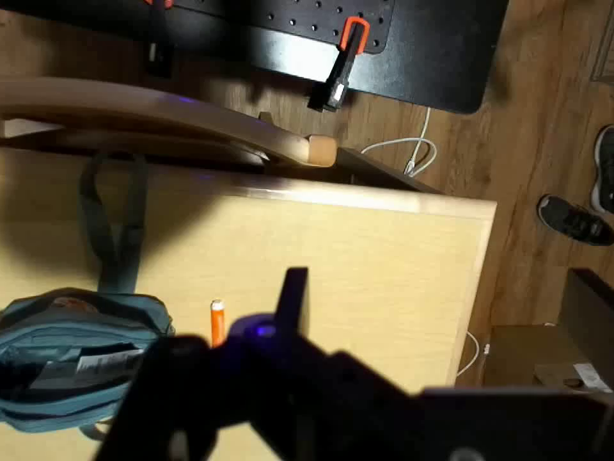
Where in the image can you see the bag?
[55,338]

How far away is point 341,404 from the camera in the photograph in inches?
3.30

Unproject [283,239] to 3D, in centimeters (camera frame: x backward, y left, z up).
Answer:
(-63.3, 3.1, -1.3)

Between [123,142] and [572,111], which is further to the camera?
[572,111]

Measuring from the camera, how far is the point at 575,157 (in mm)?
1569

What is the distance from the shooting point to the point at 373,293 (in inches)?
26.88

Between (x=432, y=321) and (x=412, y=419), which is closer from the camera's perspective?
(x=412, y=419)

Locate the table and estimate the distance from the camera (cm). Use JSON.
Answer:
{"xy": [368, 256], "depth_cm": 66.3}

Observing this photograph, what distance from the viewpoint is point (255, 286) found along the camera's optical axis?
64.7 cm

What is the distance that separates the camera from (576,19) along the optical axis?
1.427m

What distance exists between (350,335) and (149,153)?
37.6 centimetres

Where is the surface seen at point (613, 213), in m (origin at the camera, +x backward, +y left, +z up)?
(-1.561, -1.071, 0.059)

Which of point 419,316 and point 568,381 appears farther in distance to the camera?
point 568,381

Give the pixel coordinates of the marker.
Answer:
[218,323]

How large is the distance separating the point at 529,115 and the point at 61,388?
1499 mm

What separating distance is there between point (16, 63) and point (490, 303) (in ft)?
5.305

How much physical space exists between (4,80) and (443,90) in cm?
47.5

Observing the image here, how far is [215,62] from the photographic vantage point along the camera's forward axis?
128.8 centimetres

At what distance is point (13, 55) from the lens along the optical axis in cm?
116.5

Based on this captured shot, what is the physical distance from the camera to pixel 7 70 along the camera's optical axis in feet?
3.849
